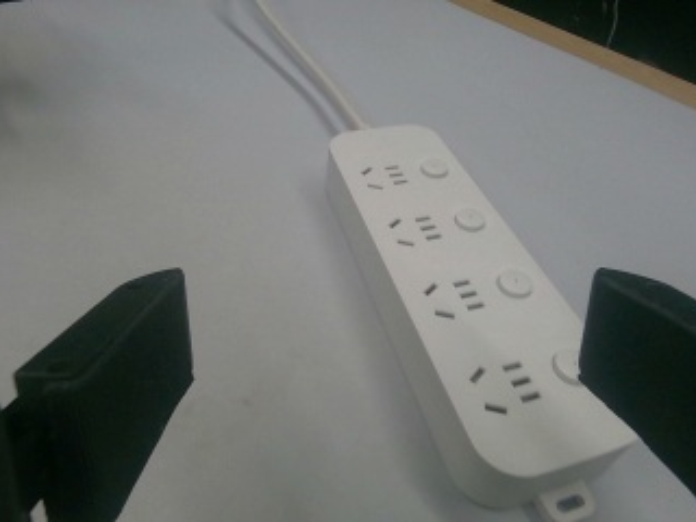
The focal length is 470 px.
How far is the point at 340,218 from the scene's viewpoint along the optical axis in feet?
0.865

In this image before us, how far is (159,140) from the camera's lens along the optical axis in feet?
1.022

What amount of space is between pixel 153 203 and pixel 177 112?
100mm

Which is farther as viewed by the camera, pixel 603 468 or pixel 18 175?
pixel 18 175

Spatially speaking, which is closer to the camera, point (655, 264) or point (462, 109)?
point (655, 264)

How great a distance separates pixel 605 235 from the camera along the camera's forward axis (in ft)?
0.914

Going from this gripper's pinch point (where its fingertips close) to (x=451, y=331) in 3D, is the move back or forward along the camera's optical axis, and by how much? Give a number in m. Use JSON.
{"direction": "forward", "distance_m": 0.073}

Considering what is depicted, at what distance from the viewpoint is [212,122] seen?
331mm

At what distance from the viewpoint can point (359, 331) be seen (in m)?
0.221

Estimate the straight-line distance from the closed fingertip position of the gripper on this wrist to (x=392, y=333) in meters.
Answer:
0.105

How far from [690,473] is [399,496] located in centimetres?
11.7

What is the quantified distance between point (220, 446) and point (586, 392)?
13.6cm

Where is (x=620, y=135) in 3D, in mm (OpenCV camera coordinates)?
(201, -92, 354)

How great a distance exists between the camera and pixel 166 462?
0.571 ft

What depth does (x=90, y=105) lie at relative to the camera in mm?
336

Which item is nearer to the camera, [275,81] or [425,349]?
[425,349]

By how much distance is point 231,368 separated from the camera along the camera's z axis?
0.203 metres

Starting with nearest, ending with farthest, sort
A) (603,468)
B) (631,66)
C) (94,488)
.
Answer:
(94,488)
(603,468)
(631,66)

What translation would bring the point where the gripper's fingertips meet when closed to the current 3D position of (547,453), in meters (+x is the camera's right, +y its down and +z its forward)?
(0.059, 0.056, 0.042)

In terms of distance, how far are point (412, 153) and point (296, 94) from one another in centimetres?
14.2

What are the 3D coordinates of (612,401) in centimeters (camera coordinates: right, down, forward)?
(5.0, 2.7, 9.1)

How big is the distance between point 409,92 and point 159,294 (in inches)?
13.35

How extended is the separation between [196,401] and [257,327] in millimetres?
43

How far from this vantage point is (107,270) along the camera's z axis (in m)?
0.233

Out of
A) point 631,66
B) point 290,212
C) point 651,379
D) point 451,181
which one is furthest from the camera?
point 631,66

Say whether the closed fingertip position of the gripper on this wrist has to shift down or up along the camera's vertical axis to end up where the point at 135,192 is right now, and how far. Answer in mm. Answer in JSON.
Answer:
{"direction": "up", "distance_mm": 47}

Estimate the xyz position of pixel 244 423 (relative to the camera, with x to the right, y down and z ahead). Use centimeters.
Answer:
(-4.1, 6.5, 18.7)
